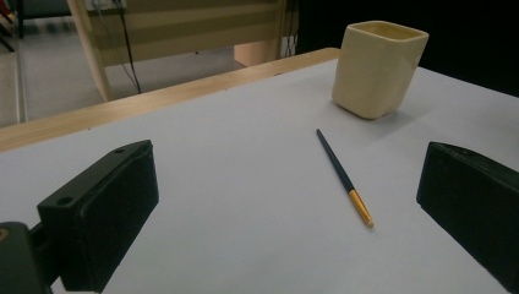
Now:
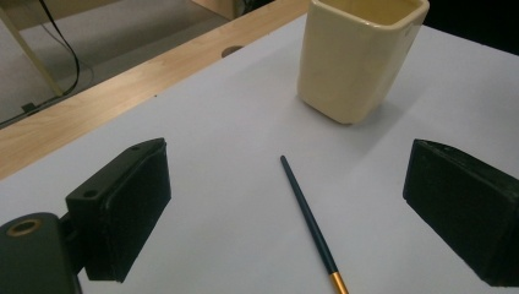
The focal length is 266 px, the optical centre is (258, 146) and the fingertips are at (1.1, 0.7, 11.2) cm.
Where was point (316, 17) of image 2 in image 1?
[349, 37]
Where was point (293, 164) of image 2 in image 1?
[326, 136]
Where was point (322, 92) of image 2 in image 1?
[351, 92]
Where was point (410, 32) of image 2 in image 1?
[414, 49]
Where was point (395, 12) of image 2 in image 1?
[404, 36]
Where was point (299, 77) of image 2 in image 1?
[333, 85]
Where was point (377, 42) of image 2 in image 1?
[390, 50]
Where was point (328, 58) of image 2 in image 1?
[356, 64]
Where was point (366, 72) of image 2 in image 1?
[383, 73]
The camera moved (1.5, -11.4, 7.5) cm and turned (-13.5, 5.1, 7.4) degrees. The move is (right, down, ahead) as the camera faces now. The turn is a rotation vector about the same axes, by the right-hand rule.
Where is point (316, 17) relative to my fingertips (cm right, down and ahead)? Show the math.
Match in image 1: (349, 37)
Lens distortion: small
With the camera's turn undone = (349, 37) rotated by (13.5, -5.1, -7.4) degrees = (314, -53)
Shift in y = -53 - 17 = -70 px
Pixels from centre = -53 - 146 = -199 px
Depth = (focal length * move down - pixels from centre * move ahead) / shift = (266 * (-11.4) - (-199) * 7.5) / (-70) = (-3032.4 - (-1492.5)) / (-70) = -1539.9 / (-70) = 22.0 cm
Right of the camera = (x - centre x) * depth / focal length = (316 - 258) * 22.0 / 266 = 4.8 cm
Down from the camera = (y - centre y) * depth / focal length = (17 - 146) * 22.0 / 266 = -10.7 cm
Offset = (right, down, depth) - fingertips = (4.8, -10.7, 22.0) - (1.1, 0.7, 11.2) = (3.7, -11.4, 10.8) cm
If I closed now, would that point be between the fingertips? no
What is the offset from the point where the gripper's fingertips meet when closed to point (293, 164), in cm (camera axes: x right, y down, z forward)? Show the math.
Match in image 1: (326, 136)
Lens distortion: small
With the camera's turn undone = (326, 136) rotated by (13.5, -5.1, -7.4) degrees = (297, 65)
Shift in y = 65 - 164 = -99 px
Pixels from centre = 65 - 146 = -81 px
Depth = (focal length * move down - pixels from centre * move ahead) / shift = (266 * (-11.4) - (-81) * 7.5) / (-99) = (-3032.4 - (-607.5)) / (-99) = -2424.9 / (-99) = 24.5 cm
Right of the camera = (x - centre x) * depth / focal length = (293 - 258) * 24.5 / 266 = 3.2 cm
Down from the camera = (y - centre y) * depth / focal length = (164 - 146) * 24.5 / 266 = 1.7 cm
Offset = (right, down, depth) - fingertips = (3.2, 1.7, 24.5) - (1.1, 0.7, 11.2) = (2.1, 1.0, 13.3) cm
If I closed now, would that point be between the fingertips? no
